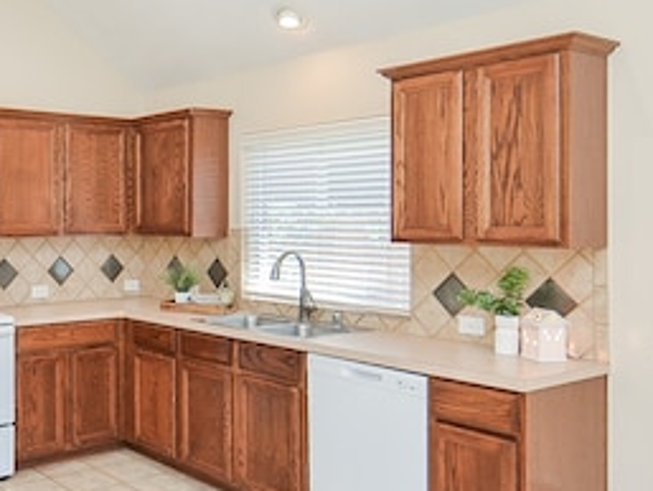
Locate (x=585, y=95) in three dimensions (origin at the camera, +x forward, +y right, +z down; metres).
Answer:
(3.41, 0.96, -0.57)

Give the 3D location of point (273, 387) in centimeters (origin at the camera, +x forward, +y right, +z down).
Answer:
(403, -28, 71)

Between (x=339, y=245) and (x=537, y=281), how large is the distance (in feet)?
3.87

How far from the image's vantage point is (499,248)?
3901 millimetres

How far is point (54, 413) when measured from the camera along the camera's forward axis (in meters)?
4.58

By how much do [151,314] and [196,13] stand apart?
183 cm

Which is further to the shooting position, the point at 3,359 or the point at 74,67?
the point at 74,67

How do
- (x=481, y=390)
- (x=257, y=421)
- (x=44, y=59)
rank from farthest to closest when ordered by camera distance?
(x=44, y=59), (x=257, y=421), (x=481, y=390)

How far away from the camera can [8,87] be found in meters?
5.06

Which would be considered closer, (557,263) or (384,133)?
(557,263)

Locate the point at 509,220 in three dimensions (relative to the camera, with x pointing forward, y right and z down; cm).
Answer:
(346, 70, -10)

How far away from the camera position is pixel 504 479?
3.16 m

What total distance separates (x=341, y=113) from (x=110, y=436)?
94.9 inches

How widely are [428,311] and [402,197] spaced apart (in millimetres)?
660

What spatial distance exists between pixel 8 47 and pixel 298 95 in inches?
77.5

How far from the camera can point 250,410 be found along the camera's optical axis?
416cm

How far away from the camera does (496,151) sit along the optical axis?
11.5 feet

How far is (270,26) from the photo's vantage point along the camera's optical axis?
462 centimetres

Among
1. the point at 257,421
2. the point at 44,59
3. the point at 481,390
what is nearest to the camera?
the point at 481,390

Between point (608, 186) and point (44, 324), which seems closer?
point (608, 186)

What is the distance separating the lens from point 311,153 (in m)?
4.78

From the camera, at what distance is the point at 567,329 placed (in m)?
3.63

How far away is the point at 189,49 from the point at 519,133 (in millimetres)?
2497
